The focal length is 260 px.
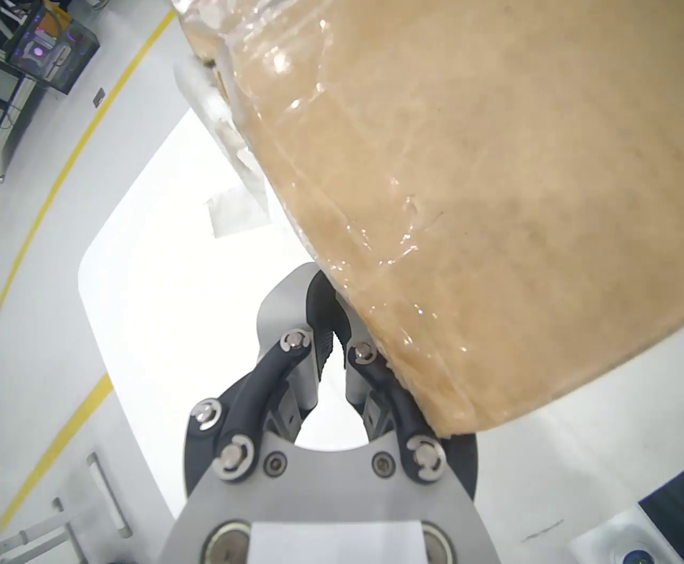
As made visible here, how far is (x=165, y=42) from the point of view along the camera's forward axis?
1298 mm

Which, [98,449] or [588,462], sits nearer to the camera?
[588,462]

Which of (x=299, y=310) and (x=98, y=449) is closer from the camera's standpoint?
(x=299, y=310)

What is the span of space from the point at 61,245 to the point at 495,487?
231.1 cm

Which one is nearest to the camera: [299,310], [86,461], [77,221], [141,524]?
[299,310]

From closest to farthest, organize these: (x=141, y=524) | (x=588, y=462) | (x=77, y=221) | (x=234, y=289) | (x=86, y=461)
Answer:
1. (x=588, y=462)
2. (x=234, y=289)
3. (x=141, y=524)
4. (x=86, y=461)
5. (x=77, y=221)

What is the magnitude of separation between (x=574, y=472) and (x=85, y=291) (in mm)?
635

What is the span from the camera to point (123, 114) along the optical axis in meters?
1.37

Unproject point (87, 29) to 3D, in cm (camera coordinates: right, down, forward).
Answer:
(-171.8, -178.4, 150.5)

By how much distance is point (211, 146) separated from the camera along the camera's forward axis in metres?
0.32

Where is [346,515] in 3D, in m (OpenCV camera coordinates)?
(0.003, 0.047, 0.050)

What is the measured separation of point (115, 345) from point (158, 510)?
131.2 centimetres

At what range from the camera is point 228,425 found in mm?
66

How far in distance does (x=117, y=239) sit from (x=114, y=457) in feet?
4.97

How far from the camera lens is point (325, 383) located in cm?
24.1

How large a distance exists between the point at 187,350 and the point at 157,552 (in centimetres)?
157.8

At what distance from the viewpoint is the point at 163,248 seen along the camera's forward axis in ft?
1.09

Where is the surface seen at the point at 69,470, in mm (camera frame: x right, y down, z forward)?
(-1598, 1132, 1364)

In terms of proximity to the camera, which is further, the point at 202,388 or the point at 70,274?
the point at 70,274

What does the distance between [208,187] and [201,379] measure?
23.4 centimetres

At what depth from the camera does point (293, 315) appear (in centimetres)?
10.3

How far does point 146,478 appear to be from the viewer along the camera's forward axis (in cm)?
112.6

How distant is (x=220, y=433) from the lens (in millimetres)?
66
